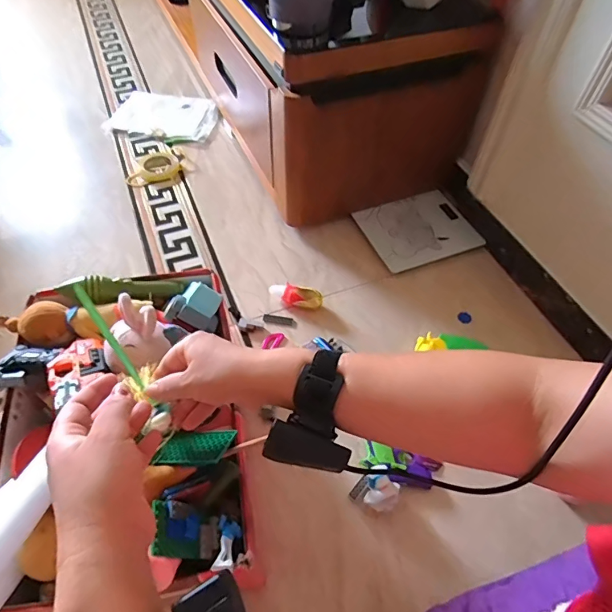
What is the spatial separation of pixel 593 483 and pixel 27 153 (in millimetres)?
2091

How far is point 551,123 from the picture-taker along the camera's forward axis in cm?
82.1

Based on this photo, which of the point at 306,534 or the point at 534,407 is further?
the point at 306,534

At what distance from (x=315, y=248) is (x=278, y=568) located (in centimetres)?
64.8

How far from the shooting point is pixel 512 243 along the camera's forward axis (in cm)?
100.3

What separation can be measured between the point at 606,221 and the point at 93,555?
907 mm

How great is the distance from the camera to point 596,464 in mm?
278

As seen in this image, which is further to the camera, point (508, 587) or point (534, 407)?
point (508, 587)

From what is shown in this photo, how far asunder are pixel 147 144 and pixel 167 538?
3.794 feet

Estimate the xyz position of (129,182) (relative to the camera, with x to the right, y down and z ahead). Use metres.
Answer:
(-0.474, -0.333, 1.201)

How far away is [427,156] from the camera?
3.790 ft

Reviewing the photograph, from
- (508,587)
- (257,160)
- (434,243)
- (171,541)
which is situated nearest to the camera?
(171,541)

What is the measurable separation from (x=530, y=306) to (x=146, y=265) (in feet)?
2.80

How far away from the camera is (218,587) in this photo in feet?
0.83

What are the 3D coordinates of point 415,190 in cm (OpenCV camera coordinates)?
(30.9, -32.6, 125.7)

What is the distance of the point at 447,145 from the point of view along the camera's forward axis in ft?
3.63

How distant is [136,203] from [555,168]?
0.96 meters

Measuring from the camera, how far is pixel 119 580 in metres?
0.25

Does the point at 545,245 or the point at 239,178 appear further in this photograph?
the point at 239,178

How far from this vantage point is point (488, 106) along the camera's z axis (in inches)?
37.95

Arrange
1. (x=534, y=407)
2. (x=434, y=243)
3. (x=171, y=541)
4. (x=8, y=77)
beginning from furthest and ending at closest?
(x=8, y=77), (x=434, y=243), (x=171, y=541), (x=534, y=407)

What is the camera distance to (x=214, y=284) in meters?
0.65

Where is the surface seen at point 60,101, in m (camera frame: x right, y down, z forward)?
(-0.919, -0.768, 1.675)
